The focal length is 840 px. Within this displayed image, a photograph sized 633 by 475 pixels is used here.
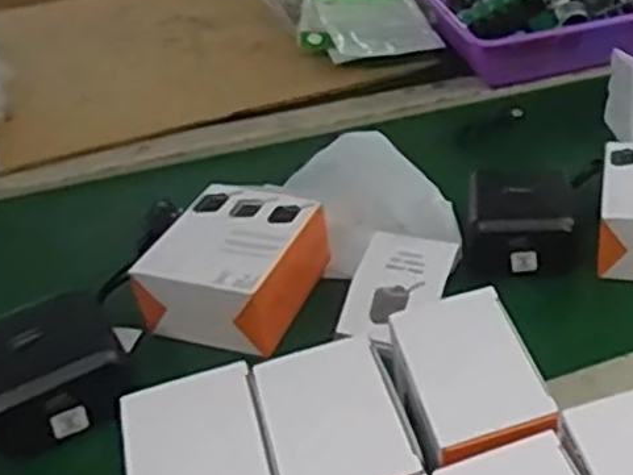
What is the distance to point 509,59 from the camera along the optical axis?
879 millimetres

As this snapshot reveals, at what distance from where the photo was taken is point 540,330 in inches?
26.88

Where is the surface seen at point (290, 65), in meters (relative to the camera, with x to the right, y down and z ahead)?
(-0.022, -0.194, 0.976)

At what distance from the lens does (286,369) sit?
0.472 metres

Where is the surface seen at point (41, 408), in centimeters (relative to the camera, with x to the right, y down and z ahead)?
(-16.4, 10.7, 58.9)

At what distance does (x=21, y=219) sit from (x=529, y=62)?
0.515 m

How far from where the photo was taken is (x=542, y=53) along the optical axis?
0.879 metres

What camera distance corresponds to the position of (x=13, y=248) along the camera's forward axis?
2.643 ft

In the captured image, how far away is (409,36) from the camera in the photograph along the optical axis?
0.999m

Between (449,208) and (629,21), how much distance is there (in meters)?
0.383

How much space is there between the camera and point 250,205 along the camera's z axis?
689 millimetres

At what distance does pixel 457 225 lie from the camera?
2.157 ft

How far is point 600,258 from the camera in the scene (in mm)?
639

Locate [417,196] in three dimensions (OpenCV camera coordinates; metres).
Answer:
(0.085, -0.033, 0.681)

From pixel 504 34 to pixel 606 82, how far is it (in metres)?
0.126
